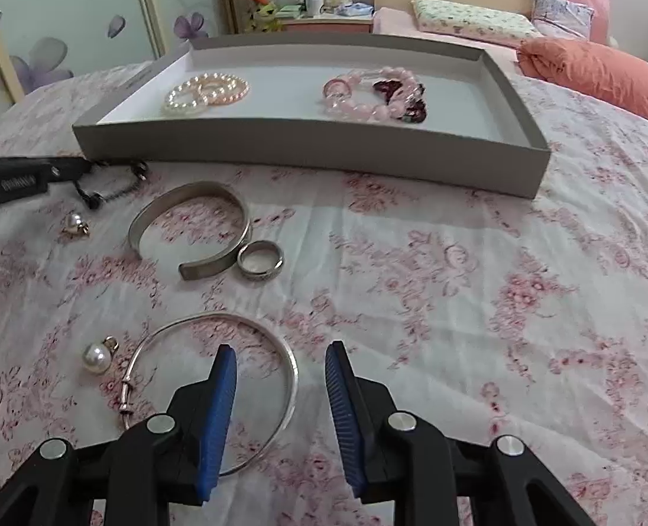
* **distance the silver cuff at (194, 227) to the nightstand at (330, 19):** 183 cm
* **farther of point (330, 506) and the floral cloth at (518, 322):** The floral cloth at (518, 322)
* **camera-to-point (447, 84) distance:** 30 cm
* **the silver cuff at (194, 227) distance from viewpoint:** 18 cm
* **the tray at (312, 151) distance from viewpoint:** 20 cm
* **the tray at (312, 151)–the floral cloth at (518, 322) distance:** 14 cm
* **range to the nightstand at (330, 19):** 155 cm
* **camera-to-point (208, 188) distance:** 20 cm
